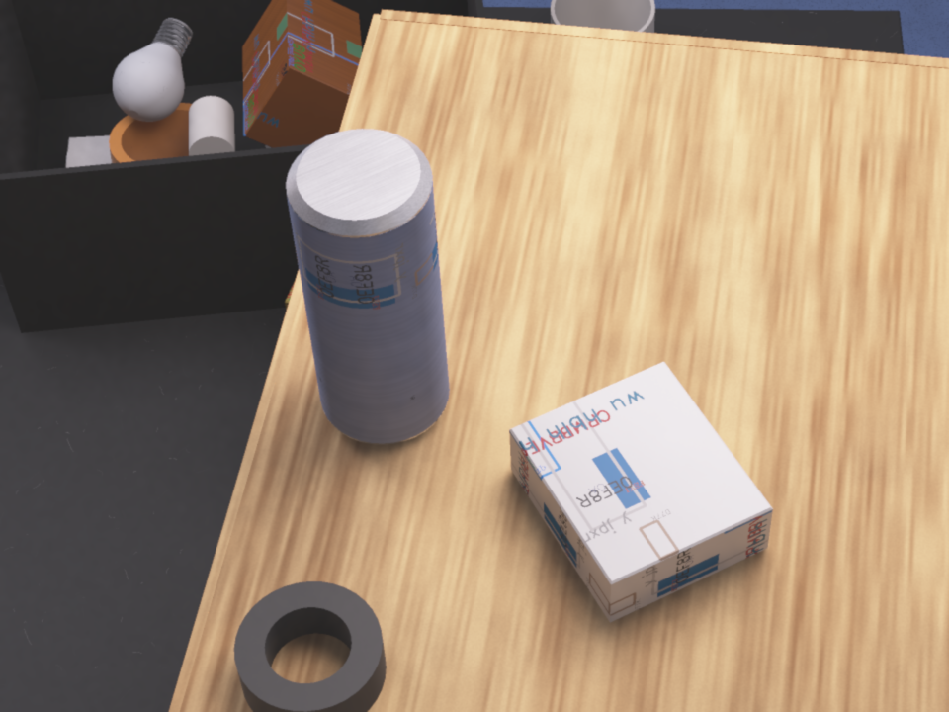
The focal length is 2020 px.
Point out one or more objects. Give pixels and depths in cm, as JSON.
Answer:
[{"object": "can", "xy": [371, 283], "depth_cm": 73.6}]

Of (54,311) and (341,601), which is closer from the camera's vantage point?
(341,601)

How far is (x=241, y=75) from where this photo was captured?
1.726 m

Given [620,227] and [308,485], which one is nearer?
[308,485]

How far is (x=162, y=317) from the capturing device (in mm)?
1572

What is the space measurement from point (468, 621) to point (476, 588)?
15mm

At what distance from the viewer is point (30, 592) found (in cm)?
142.3

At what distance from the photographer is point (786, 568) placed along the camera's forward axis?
0.776 metres

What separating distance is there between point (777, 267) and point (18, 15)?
95.9cm

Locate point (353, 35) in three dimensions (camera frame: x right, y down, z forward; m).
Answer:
(-0.094, -0.248, 1.564)

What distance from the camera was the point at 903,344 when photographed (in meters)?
0.841

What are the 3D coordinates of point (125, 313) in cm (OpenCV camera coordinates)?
(-27.0, -3.2, 156.4)

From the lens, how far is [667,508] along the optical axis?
0.761 metres

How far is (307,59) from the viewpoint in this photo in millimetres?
1500

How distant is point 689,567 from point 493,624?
0.077m

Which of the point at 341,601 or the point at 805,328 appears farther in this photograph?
the point at 805,328

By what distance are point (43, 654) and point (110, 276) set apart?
29.9cm

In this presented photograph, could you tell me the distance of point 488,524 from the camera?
79.4cm
